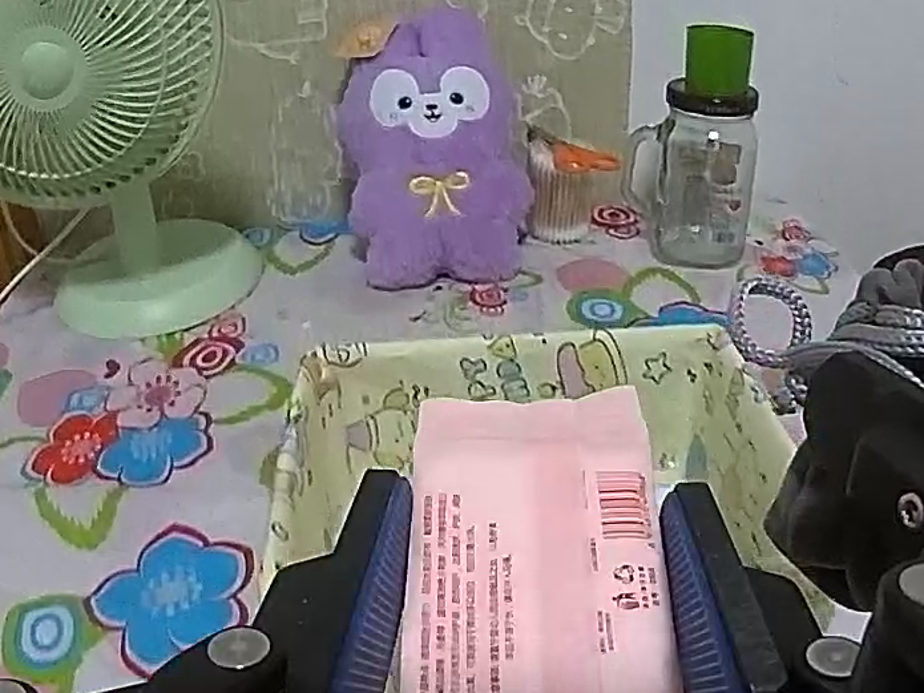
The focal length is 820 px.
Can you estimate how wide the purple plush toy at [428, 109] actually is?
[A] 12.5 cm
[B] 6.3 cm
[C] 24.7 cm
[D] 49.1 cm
[A] 12.5 cm
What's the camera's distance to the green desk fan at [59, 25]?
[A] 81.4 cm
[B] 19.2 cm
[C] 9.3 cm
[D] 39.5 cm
[D] 39.5 cm
